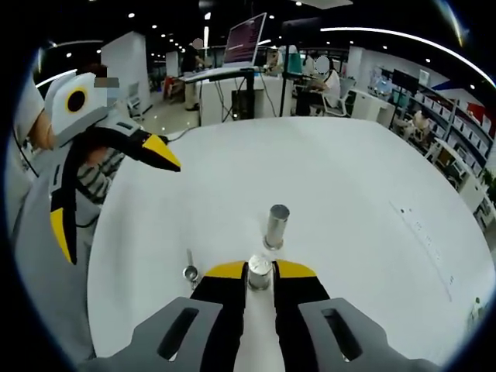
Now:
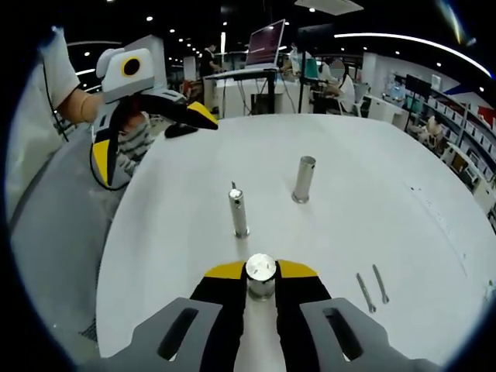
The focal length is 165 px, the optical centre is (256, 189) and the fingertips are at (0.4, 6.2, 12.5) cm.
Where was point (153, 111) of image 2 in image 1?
[110, 145]
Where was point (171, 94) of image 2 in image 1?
[127, 125]
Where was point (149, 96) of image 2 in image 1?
[103, 129]
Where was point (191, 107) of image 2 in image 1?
[147, 145]
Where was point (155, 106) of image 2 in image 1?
[112, 140]
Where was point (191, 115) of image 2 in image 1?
[148, 154]
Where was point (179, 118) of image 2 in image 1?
[137, 155]
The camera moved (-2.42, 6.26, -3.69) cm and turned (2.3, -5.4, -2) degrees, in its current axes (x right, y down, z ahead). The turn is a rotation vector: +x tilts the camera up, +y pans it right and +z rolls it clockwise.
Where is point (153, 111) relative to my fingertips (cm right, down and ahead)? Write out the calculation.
Same point in image 1: (110, 145)
Lens distortion: too large to triangulate
Depth ≈ 19.1 cm
Right of the camera ≈ -15.6 cm
Down from the camera ≈ -11.8 cm
From the fingertips = (right, down, depth) − fingertips = (-15.6, -11.8, 19.1) − (0.4, 6.2, 12.5) = (-16.0, -18.0, 6.6) cm
If I closed now, would that point be between the fingertips? no
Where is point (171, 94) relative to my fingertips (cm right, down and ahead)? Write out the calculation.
Same point in image 1: (127, 125)
Lens distortion: too large to triangulate
Depth ≈ 19.8 cm
Right of the camera ≈ -13.1 cm
Down from the camera ≈ -14.7 cm
From the fingertips = (right, down, depth) − fingertips = (-13.1, -14.7, 19.8) − (0.4, 6.2, 12.5) = (-13.5, -20.9, 7.3) cm
If I closed now, would that point be between the fingertips? no
